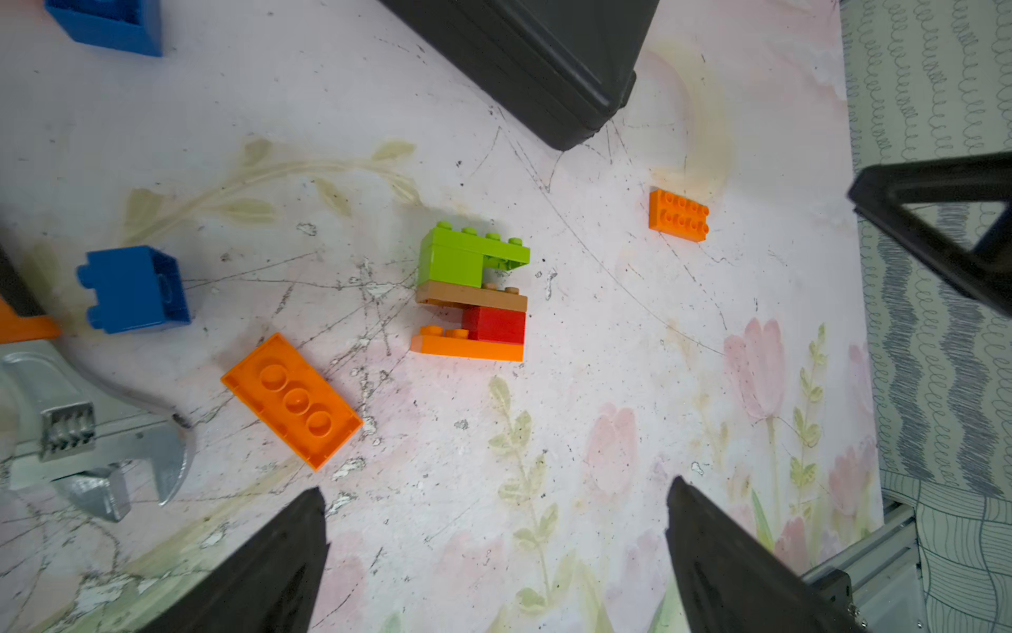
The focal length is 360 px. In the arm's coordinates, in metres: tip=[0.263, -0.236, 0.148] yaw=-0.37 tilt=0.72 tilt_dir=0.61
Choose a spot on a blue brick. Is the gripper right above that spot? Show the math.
Blue brick: pixel (136, 289)
Spot straight below the gripper: (402, 420)
Offset right in the image ≈ -0.114 m
Offset up in the image ≈ 0.063 m
Image right, in the arm's axes = (cos(yaw), sin(yaw)) = (cos(-0.37), sin(-0.37)) = (0.932, -0.362)
Image up, in the arm's axes = (-sin(yaw), cos(yaw)) = (0.362, 0.932)
Move = offset right × image right + offset up × image up = -0.114 × (0.932, -0.362) + 0.063 × (0.362, 0.932) = (-0.083, 0.100) m
Goal = tip + move = (0.263, -0.236) + (-0.083, 0.100) = (0.180, -0.136) m
Length of the move = √((-0.083)² + 0.100²) = 0.130 m
Lined up (within 0.02 m)? 0.130 ≥ 0.02, so no
